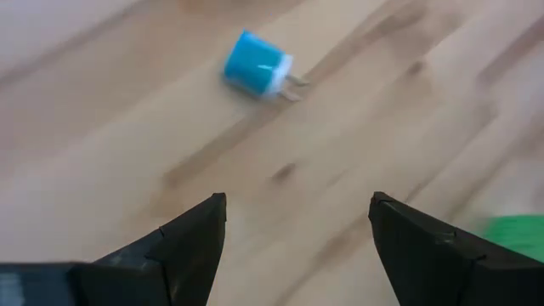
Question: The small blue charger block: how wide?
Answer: I'd estimate 0.033m.

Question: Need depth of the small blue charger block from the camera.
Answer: Its depth is about 0.157m.

